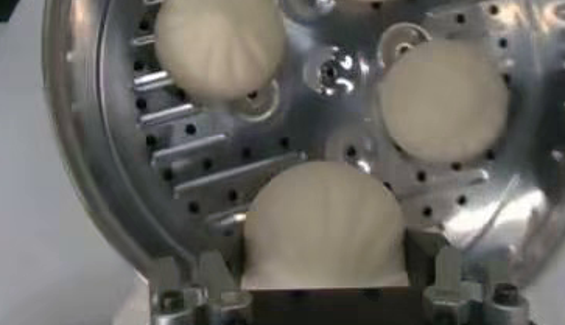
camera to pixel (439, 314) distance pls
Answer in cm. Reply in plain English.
From the viewpoint of this photo, pixel (439, 314) is 14.5 cm away.
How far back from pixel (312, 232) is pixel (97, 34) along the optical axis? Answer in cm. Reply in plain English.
Pixel (97, 34) is farther from the camera than pixel (312, 232) by 6.0 cm.
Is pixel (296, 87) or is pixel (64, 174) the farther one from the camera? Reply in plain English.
Of pixel (296, 87) and pixel (64, 174), the camera is farther from pixel (64, 174).
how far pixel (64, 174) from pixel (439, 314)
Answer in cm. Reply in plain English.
The distance of pixel (64, 174) from pixel (439, 314) is about 39.5 cm.
